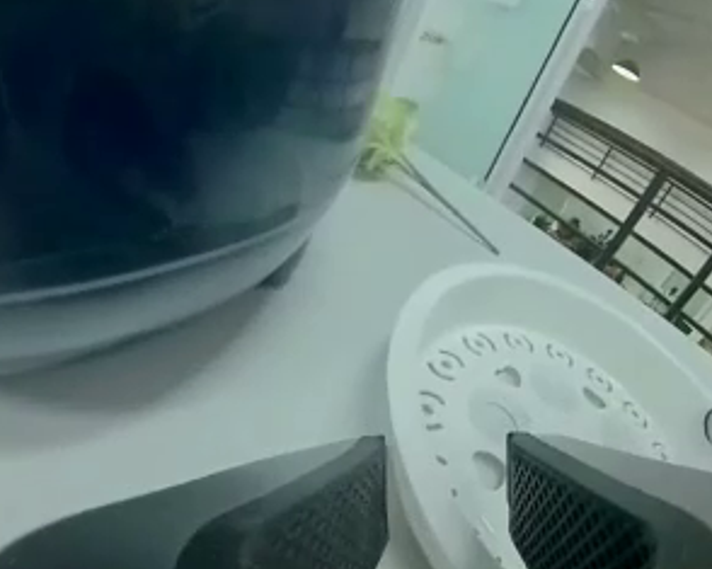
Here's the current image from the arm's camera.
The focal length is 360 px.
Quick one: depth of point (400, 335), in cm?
14.6 centimetres
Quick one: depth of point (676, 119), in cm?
323.0 centimetres
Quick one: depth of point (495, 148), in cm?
185.0 centimetres
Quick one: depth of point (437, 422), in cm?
14.8 centimetres
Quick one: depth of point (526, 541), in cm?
9.3 centimetres
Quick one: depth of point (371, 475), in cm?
10.2 centimetres
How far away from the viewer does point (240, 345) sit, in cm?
17.8 centimetres
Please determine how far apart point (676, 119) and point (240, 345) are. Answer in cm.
549.0 centimetres
